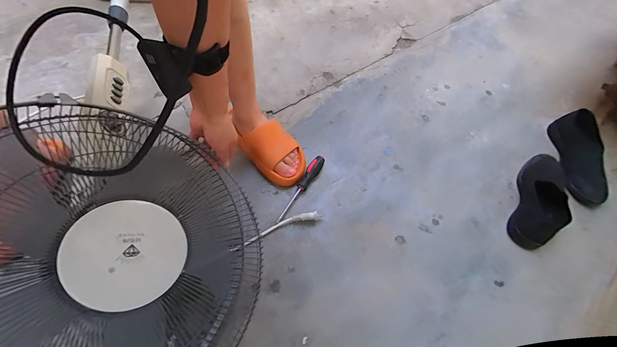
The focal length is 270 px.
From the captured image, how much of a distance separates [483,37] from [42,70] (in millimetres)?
1452

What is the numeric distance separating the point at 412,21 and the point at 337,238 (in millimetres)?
931

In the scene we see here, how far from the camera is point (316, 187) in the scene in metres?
0.622

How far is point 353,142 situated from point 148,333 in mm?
569

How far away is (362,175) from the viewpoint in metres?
0.649

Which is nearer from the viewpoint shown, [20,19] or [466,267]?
[466,267]

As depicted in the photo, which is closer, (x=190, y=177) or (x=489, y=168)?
(x=190, y=177)

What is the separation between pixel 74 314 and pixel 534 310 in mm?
759

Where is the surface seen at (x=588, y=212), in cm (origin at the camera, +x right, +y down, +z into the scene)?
(66.7, 9.3, 64.0)

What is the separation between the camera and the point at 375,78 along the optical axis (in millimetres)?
863

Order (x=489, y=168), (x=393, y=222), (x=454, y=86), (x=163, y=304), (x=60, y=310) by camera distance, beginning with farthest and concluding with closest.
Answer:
(x=454, y=86) > (x=489, y=168) > (x=393, y=222) > (x=163, y=304) > (x=60, y=310)

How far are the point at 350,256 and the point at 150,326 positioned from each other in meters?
0.359

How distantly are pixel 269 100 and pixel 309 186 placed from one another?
0.947 ft

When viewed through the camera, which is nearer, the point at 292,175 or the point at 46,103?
the point at 46,103

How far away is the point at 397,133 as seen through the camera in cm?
73.9

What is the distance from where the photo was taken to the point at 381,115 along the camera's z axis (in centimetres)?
77.6

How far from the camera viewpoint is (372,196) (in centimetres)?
62.6

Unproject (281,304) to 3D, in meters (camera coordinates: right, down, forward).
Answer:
(-0.049, 0.237, 0.485)

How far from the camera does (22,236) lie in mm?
343

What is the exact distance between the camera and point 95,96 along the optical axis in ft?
1.716

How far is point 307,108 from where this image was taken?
2.458 ft

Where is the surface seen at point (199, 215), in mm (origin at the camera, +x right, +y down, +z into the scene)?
(-202, 78, 500)

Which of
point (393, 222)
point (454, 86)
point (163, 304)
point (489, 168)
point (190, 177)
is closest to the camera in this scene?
point (163, 304)
